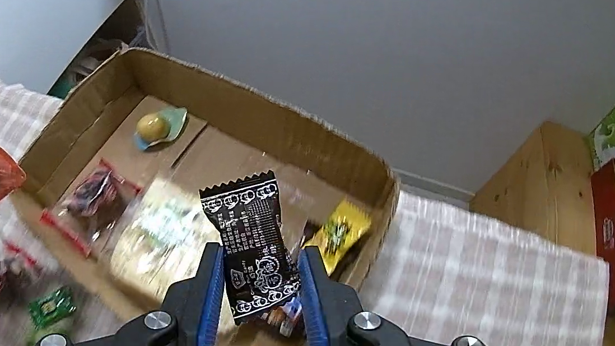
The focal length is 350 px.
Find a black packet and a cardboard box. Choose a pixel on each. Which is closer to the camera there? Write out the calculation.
Black packet: pixel (244, 208), depth ~ 12.0 cm
Cardboard box: pixel (238, 133), depth ~ 28.4 cm
Depths: 12.0 < 28.4
Closer: black packet
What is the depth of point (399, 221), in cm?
25.1
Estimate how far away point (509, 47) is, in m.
0.478
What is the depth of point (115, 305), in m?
0.177
